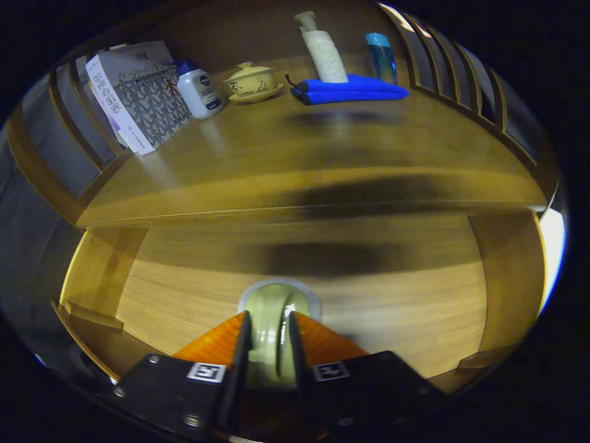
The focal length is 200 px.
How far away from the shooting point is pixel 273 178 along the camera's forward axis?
0.348 feet

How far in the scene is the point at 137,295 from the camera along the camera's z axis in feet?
0.600

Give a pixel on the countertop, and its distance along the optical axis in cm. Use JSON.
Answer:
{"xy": [300, 154], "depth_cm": 11.9}

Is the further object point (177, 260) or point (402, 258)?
point (177, 260)

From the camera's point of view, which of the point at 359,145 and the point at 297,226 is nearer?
the point at 359,145

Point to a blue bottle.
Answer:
[381,56]

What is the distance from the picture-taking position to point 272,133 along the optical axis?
0.485ft

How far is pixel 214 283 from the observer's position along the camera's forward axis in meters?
0.183

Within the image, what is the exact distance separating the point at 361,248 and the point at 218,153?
0.159 m

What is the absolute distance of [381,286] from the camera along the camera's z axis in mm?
158

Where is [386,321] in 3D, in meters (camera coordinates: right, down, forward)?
(0.080, 0.093, 0.137)

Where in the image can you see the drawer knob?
[272, 320]

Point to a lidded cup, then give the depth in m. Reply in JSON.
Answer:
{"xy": [251, 80], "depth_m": 0.202}

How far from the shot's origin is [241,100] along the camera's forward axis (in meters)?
0.229

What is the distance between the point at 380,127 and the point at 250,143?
0.345 ft

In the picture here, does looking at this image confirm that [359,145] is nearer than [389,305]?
Yes

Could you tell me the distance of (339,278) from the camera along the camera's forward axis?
17.0cm

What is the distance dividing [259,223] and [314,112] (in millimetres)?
149

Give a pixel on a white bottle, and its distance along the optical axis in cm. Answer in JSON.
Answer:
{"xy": [199, 88], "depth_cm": 19.7}

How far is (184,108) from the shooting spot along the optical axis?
0.787ft

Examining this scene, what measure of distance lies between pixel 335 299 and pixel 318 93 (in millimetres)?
239

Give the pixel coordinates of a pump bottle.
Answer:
[324, 52]

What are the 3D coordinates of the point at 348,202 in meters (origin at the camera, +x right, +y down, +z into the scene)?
(0.024, -0.010, 0.087)
